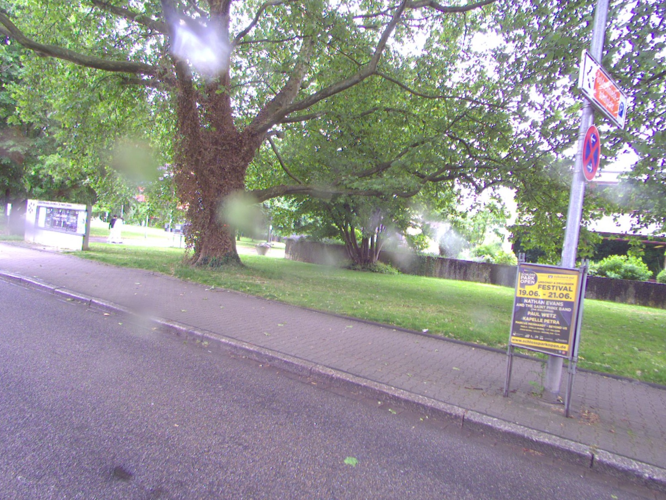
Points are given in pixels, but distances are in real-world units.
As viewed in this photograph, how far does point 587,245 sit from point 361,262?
549 inches

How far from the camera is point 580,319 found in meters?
4.20

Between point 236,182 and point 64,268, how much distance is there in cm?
552

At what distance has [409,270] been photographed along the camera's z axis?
87.5ft

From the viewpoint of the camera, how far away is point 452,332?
7516 mm

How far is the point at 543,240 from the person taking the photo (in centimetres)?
1737

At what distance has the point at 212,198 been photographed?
43.1 feet

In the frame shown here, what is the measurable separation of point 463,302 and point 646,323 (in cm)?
556

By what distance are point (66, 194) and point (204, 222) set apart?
22.7 metres

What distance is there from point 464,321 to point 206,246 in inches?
341

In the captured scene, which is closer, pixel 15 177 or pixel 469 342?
pixel 469 342

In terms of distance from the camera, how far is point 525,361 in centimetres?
634

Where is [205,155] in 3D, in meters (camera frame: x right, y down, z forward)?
(-3.69, -2.63, 12.10)

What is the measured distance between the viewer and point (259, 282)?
1175 centimetres

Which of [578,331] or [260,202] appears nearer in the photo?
[578,331]

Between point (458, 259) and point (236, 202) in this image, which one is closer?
point (236, 202)

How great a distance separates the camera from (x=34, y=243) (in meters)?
18.4

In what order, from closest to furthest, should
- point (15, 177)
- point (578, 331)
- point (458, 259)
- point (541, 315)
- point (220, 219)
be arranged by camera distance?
1. point (578, 331)
2. point (541, 315)
3. point (220, 219)
4. point (458, 259)
5. point (15, 177)

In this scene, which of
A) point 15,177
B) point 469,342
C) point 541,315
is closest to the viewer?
point 541,315

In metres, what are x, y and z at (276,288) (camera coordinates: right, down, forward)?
(-1.49, 0.99, 10.82)

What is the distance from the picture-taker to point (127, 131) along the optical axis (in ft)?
62.1

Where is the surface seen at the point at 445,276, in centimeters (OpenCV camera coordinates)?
(711, 164, 2569)

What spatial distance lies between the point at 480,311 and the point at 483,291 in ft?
25.3
